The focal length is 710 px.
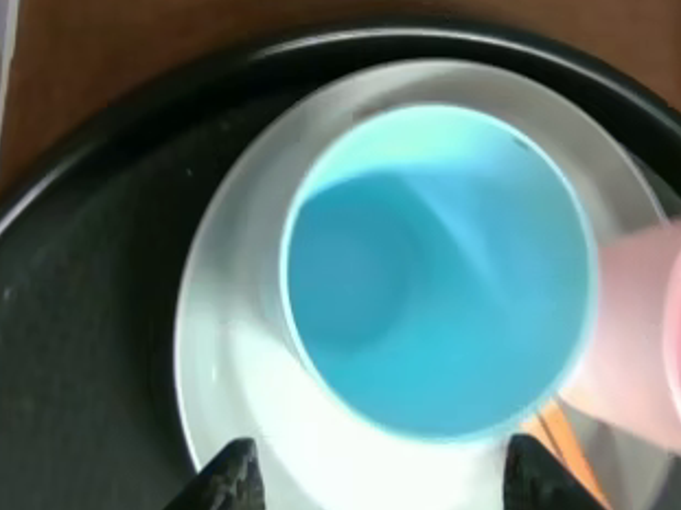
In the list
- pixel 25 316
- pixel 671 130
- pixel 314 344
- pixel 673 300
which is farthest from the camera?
pixel 671 130

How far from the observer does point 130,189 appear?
227 millimetres

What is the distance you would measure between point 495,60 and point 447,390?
0.12 metres

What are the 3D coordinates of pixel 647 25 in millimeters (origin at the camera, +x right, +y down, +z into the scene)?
(134, -100, 297)

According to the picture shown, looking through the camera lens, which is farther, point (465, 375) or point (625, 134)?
point (625, 134)

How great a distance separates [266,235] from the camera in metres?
0.22

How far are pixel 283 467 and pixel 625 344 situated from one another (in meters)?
0.11

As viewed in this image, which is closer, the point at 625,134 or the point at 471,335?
the point at 471,335

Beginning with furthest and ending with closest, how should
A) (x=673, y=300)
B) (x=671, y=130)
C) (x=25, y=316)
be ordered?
(x=671, y=130)
(x=25, y=316)
(x=673, y=300)

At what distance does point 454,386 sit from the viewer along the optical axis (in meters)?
0.22

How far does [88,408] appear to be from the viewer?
221mm

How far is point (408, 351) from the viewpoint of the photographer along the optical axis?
240 mm

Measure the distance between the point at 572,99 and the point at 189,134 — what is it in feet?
0.47

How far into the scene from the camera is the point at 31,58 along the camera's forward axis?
22.5cm

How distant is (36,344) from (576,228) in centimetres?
16.4

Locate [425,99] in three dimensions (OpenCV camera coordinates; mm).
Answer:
(30, -54, 243)

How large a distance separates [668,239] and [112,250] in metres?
0.16

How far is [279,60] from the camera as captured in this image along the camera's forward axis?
228mm

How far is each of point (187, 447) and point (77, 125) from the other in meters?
0.10

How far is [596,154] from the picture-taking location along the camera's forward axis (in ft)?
0.86

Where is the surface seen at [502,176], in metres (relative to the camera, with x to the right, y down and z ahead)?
(0.052, -0.025, 0.223)

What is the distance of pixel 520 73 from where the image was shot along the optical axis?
256mm

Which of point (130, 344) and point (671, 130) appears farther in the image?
point (671, 130)
